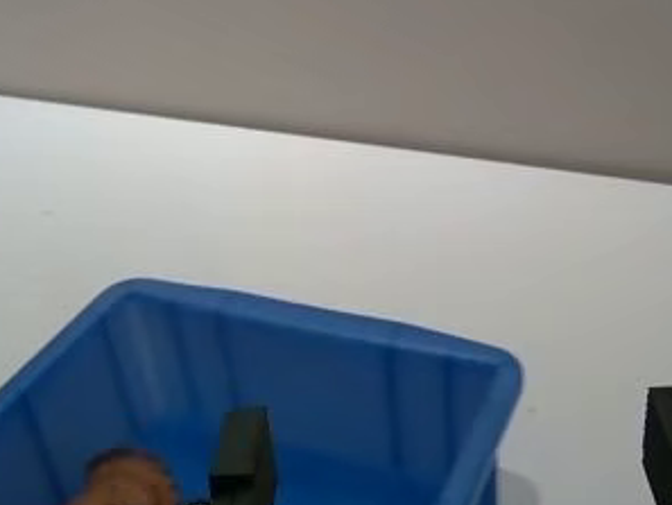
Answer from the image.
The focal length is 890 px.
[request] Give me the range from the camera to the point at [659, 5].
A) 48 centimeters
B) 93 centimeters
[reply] A
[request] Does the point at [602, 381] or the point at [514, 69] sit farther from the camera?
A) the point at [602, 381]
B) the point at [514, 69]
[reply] B
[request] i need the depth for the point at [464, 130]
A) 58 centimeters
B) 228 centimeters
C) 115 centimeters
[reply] A
